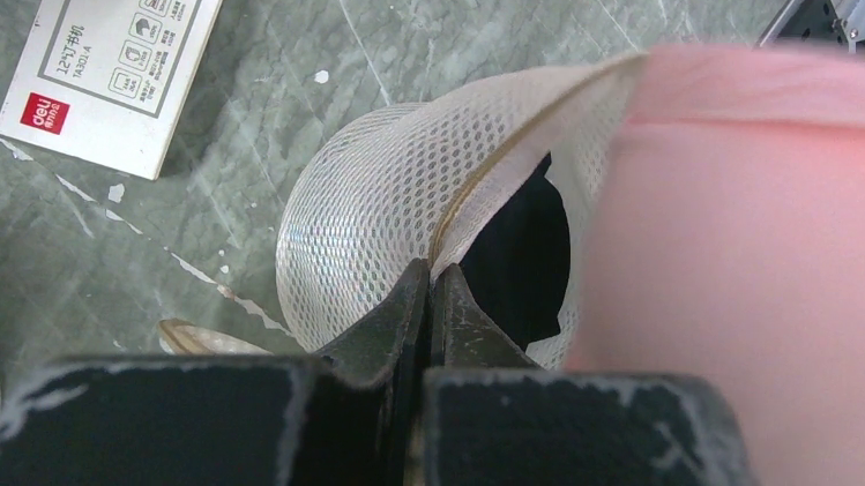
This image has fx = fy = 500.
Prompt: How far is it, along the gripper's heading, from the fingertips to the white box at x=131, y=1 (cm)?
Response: 10.6 centimeters.

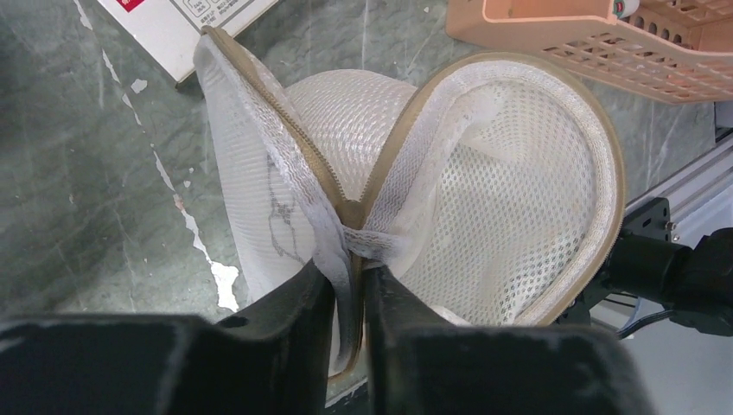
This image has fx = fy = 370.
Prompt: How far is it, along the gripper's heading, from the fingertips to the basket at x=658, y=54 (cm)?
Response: 19.1 centimeters.

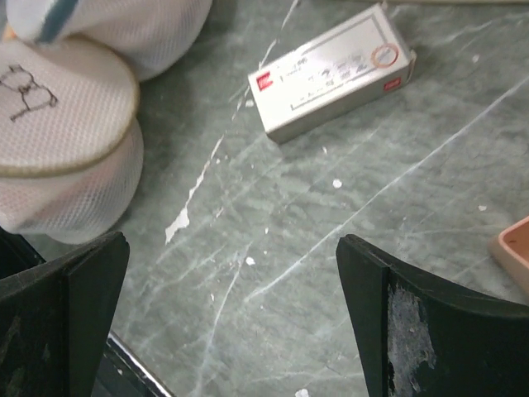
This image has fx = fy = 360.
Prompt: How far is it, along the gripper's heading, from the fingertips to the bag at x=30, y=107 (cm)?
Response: 15.3 centimeters.

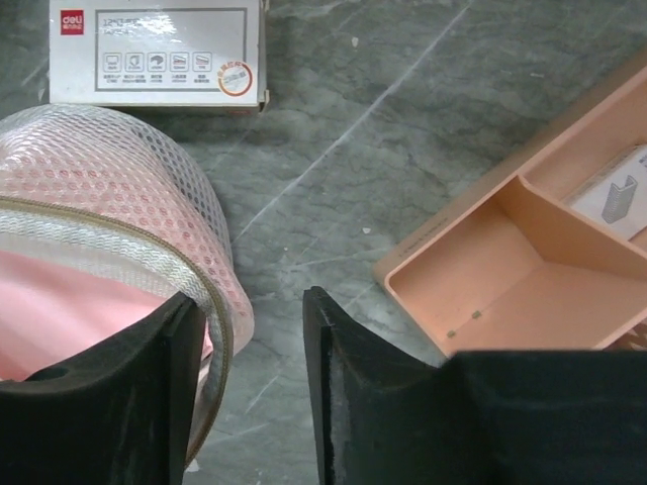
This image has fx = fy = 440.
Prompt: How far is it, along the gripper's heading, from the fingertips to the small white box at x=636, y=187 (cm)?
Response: 7.0 centimeters.

